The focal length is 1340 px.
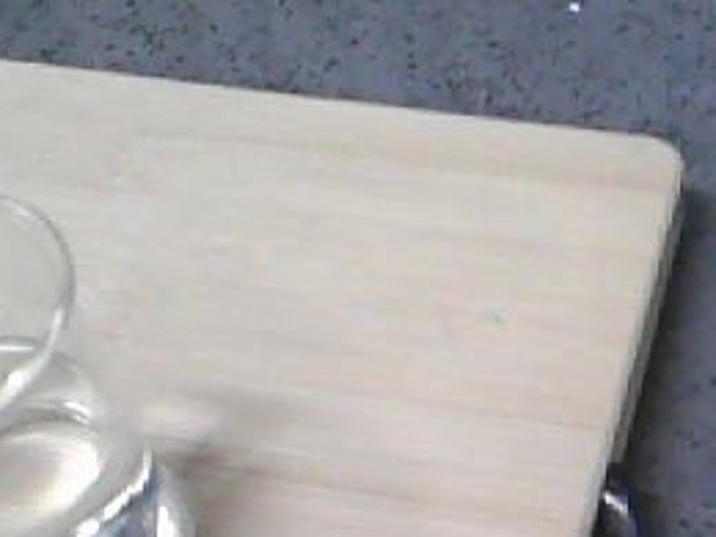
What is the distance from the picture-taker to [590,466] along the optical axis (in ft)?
0.741

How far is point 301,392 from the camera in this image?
0.249 meters

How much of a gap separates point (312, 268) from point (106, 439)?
0.069 m

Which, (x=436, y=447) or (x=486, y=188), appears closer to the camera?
(x=436, y=447)

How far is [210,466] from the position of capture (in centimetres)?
24.1

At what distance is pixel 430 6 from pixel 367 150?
0.080 meters

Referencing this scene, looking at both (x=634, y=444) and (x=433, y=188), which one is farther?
(x=433, y=188)

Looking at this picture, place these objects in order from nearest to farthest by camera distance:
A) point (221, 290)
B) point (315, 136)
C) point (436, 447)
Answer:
point (436, 447) → point (221, 290) → point (315, 136)

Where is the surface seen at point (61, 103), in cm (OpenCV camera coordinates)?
(-6.4, -3.6, 32.0)

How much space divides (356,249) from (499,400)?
5.0 cm

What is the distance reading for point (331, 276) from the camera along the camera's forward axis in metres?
0.268

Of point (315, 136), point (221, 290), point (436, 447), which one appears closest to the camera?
point (436, 447)

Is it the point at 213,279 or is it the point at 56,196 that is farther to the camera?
the point at 56,196

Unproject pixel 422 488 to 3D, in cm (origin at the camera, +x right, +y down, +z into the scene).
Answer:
(1.1, 3.7, 22.9)

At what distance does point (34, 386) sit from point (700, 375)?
0.422 feet

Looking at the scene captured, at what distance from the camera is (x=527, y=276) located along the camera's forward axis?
259mm

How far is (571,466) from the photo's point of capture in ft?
0.744

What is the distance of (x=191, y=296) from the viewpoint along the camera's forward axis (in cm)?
27.1

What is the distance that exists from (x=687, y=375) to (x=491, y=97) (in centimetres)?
9.8

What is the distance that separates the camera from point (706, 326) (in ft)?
0.878

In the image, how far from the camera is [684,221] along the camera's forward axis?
289 millimetres

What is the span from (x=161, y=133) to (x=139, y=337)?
0.059 meters

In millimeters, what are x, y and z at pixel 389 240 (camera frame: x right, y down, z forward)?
(6, -5, 273)
